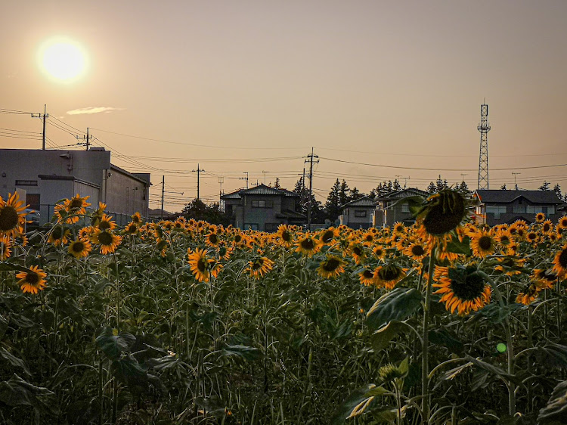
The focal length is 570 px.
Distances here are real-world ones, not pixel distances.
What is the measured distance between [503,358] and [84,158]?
134 ft

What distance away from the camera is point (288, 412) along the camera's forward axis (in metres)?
3.25

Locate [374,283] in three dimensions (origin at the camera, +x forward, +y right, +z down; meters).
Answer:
(3.69, 0.59, 0.46)

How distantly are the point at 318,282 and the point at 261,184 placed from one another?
50.2m

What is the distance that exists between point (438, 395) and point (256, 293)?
2.79 metres

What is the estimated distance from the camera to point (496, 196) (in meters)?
52.3

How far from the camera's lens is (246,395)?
3373 mm

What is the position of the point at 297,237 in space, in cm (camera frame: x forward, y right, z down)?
(757, 19, 33)

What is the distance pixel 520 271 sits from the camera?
120 inches

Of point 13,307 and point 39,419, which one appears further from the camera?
point 13,307

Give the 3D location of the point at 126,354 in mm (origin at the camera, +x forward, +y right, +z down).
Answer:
(2529, -700, 633)

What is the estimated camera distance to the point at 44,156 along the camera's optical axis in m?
40.5

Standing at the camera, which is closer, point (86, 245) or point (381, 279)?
point (381, 279)

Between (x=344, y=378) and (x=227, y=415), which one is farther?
(x=344, y=378)

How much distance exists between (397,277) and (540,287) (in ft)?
2.73

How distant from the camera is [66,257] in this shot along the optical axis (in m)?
4.60

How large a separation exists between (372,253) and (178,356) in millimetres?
3673

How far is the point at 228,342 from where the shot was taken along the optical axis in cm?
305

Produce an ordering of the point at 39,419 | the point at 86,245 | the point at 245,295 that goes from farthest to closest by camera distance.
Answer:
the point at 245,295
the point at 86,245
the point at 39,419

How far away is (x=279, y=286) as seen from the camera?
461 cm

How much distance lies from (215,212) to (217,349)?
44.7m

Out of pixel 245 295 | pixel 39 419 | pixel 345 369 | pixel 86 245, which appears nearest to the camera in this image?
pixel 39 419

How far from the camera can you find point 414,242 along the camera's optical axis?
4953 mm
